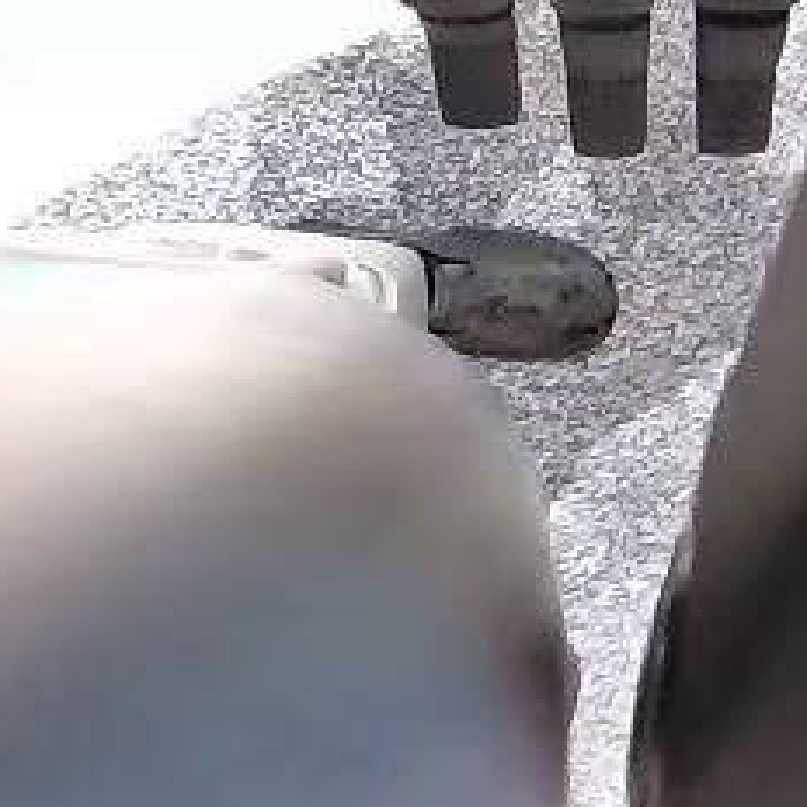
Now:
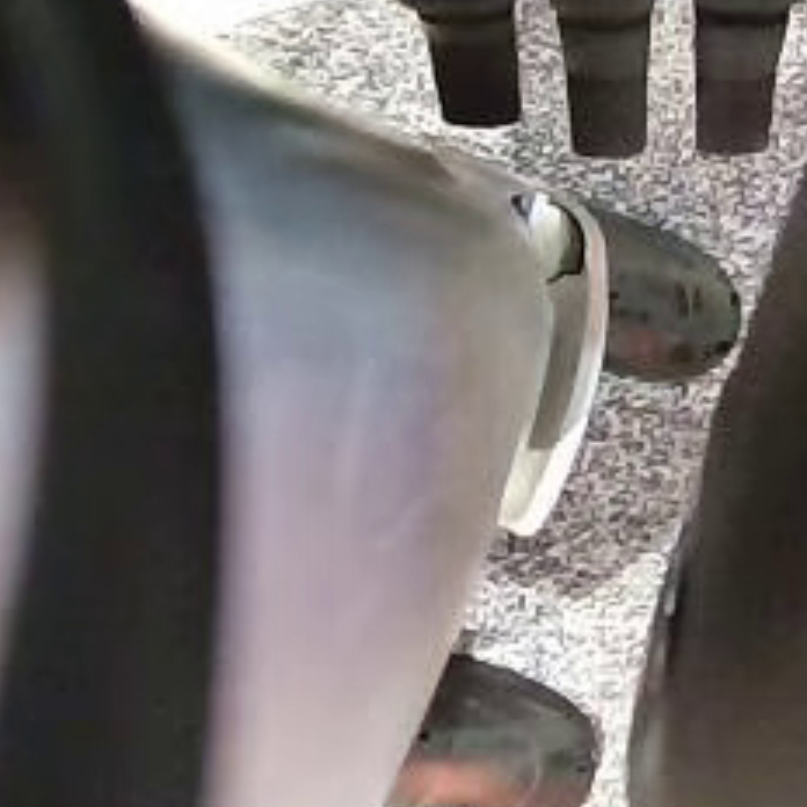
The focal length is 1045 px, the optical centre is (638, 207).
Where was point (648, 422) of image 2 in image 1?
[561, 396]
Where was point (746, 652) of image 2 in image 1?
on the gripper
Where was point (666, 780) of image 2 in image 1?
on the gripper
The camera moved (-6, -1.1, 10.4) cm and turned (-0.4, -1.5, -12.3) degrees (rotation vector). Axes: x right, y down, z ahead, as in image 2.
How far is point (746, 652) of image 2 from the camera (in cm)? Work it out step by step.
Same point in image 1: it moves with the camera, so can't triangulate
Estimated depth ≈ 9.2 cm
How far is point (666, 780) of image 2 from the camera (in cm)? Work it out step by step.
Same point in image 1: it moves with the camera, so can't triangulate
Estimated depth ≈ 11.0 cm
